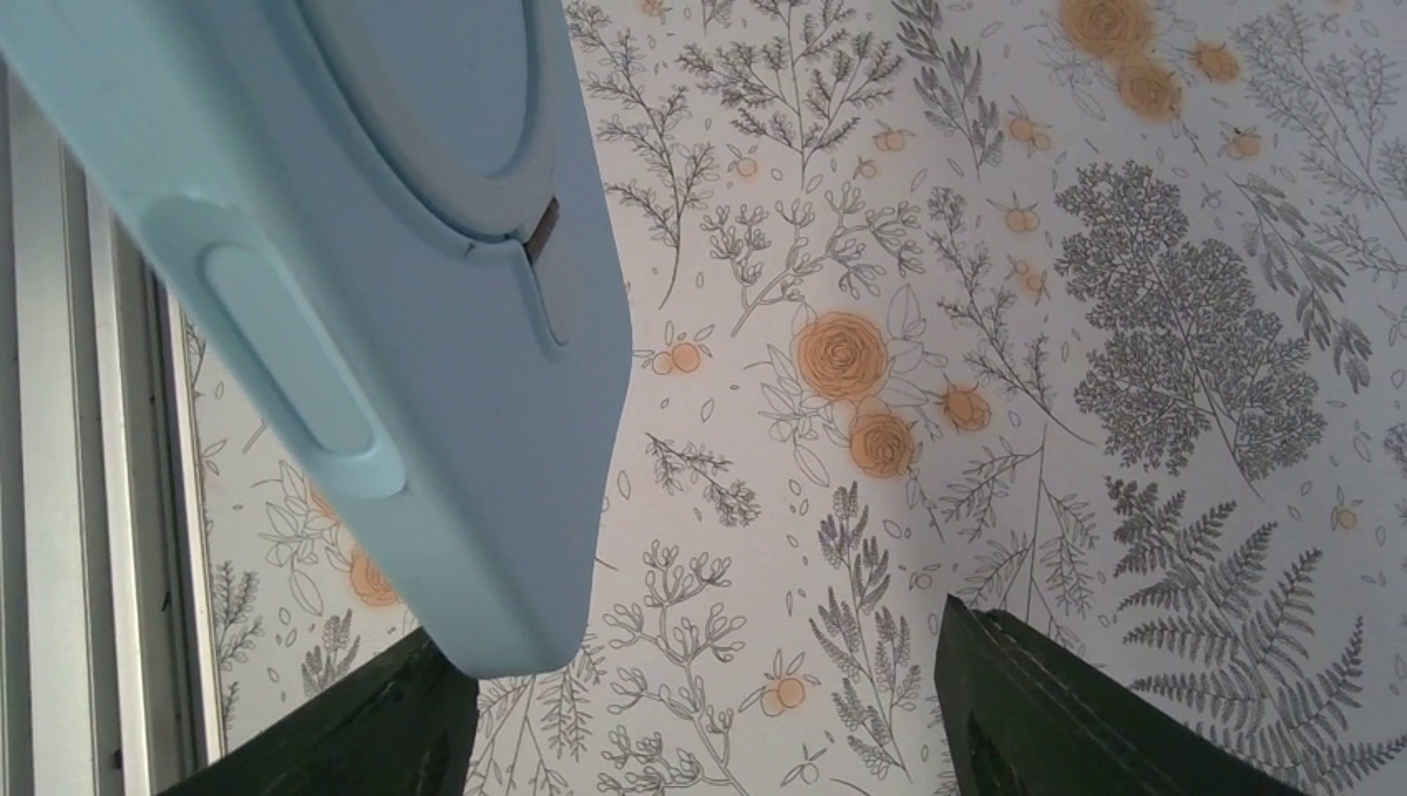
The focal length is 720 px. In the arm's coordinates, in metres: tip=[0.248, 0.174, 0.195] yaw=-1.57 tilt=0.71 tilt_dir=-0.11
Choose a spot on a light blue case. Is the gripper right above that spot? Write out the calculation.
Light blue case: at (329, 145)
Where the gripper would land: (682, 617)
Offset right in the picture ≈ -0.031 m
Offset up in the picture ≈ 0.038 m
Picture right, in the arm's axes = (cos(yaw), sin(yaw)) = (cos(-1.57), sin(-1.57)) = (0.001, -1.000)
Picture up, in the arm's axes = (-sin(yaw), cos(yaw)) = (1.000, 0.001)
Move = offset right × picture right + offset up × picture up = -0.031 × (0.001, -1.000) + 0.038 × (1.000, 0.001) = (0.038, 0.031) m
Goal = tip + move = (0.248, 0.174) + (0.038, 0.031) = (0.286, 0.205) m
Length of the move = √(0.038² + 0.031²) = 0.049 m
Lined up (within 0.02 m)? 0.049 ≥ 0.02, so no
